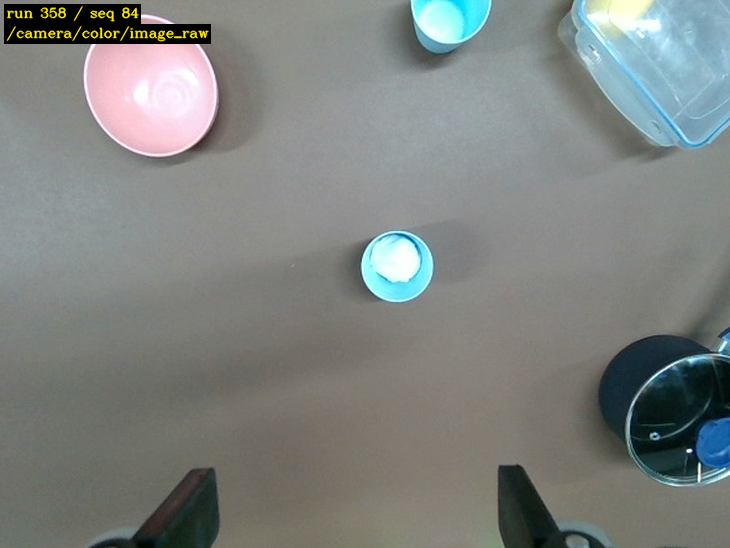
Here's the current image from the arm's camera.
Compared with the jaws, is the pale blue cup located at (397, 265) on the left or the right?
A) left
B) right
B

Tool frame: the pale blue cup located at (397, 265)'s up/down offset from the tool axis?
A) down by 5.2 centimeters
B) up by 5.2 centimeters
B

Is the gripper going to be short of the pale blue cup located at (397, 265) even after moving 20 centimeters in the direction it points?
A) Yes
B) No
A

